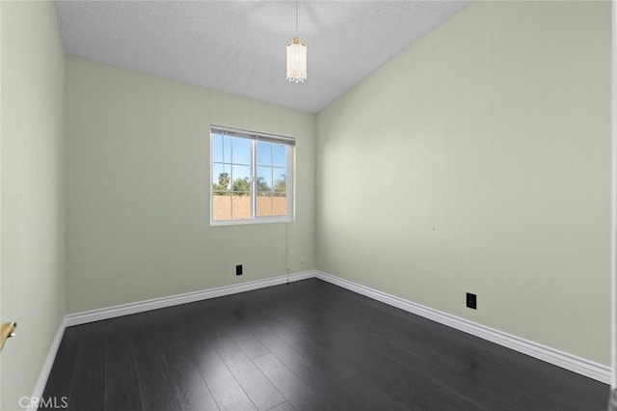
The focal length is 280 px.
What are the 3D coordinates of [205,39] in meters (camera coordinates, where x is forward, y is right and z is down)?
(2.48, -0.92, -1.49)

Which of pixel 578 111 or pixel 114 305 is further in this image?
pixel 114 305

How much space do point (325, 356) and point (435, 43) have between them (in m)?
2.95

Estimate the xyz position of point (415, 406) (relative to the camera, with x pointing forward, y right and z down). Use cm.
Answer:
(154, 60, 112)

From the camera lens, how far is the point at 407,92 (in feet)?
9.59

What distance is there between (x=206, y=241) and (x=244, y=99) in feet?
5.92

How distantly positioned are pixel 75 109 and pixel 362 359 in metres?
3.22

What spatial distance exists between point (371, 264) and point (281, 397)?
77.7 inches

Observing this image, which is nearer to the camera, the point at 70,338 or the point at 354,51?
the point at 70,338

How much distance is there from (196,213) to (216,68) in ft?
5.17

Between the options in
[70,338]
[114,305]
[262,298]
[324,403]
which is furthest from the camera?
[262,298]

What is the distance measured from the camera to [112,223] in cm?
267

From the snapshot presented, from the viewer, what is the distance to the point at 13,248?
1.18 m

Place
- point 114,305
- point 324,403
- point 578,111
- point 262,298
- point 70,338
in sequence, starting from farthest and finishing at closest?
point 262,298, point 114,305, point 70,338, point 578,111, point 324,403

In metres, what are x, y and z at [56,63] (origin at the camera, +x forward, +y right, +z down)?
(2.11, -1.92, -1.09)

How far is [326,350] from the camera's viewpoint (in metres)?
2.12

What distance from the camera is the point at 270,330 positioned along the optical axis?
2.45 meters

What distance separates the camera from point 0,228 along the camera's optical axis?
3.36 feet

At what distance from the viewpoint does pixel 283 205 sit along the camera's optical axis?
3.95m

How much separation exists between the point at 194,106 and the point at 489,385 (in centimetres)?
357

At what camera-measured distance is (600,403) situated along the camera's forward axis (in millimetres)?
1562

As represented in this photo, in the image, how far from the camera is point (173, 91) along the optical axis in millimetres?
2990

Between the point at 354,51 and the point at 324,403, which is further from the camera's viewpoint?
the point at 354,51
